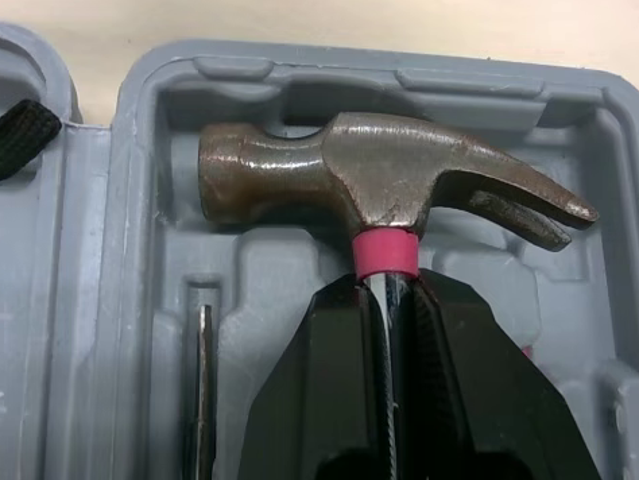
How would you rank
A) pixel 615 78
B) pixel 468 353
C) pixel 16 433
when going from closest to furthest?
pixel 468 353
pixel 16 433
pixel 615 78

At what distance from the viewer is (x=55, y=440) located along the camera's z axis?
9.7cm

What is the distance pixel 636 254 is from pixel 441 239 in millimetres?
45

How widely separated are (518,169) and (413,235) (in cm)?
2.4

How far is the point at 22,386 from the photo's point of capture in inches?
3.88

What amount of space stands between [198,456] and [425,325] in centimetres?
4.9

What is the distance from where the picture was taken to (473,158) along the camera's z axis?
0.10 meters

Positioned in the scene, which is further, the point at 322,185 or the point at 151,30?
the point at 151,30

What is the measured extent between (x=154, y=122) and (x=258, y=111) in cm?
2.1

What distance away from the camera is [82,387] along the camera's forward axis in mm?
99

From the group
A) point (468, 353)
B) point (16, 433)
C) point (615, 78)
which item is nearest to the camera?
point (468, 353)

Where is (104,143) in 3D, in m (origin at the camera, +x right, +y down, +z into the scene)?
(-0.043, -0.019, 0.108)

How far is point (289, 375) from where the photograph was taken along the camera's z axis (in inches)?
2.75

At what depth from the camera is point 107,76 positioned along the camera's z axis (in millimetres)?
122

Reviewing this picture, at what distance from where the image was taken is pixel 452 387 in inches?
2.57

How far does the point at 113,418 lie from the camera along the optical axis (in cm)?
9.8

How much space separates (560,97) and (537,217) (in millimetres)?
30

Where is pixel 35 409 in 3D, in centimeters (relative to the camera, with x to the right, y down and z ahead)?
(-5.1, 3.1, 9.7)

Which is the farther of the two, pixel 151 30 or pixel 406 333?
pixel 151 30

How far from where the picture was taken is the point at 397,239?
9.6 centimetres

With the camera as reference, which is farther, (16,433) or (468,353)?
(16,433)

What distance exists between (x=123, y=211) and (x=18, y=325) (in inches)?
1.11

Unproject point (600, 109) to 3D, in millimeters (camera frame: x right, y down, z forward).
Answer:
(64, -30, 118)
